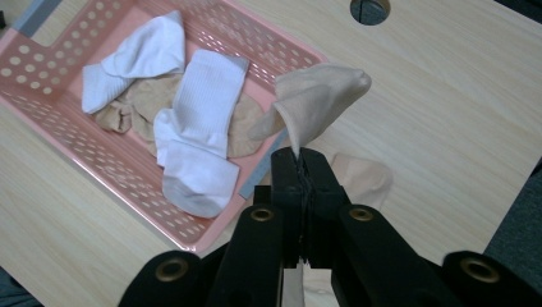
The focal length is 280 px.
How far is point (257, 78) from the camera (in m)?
0.34
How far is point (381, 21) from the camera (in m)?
0.34
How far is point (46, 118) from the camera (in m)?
0.29
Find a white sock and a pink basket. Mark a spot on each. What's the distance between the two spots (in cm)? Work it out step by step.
White sock: pixel (147, 56), depth ≈ 33.5 cm
Pink basket: pixel (40, 69), depth ≈ 31.6 cm
Gap in the image plane ≈ 11.7 cm
Depth gap = 33.5 − 31.6 = 1.9 cm
Straight-line distance = √(gap in the image plane² + depth gap²) = √(11.7² + 1.9²) = 11.9 cm
